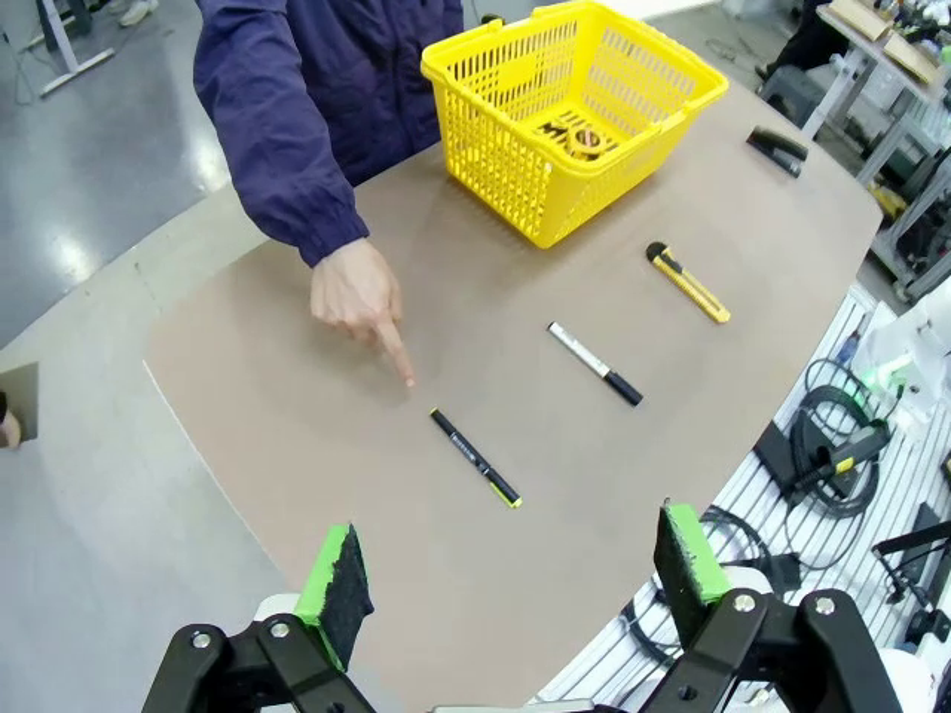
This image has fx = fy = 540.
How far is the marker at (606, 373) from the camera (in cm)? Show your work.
True size: about 13.6 cm
Edge pixels: (550, 323), (638, 401)
Apparent size = sqrt((638 - 550)^2 + (401 - 323)^2) = 118 px
Distance from the camera = focal length * true size / apparent size = 540 * 13.6 / 118 = 62.2 cm
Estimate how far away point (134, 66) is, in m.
2.137
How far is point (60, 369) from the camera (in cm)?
140.3
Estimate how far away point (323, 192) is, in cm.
47.5
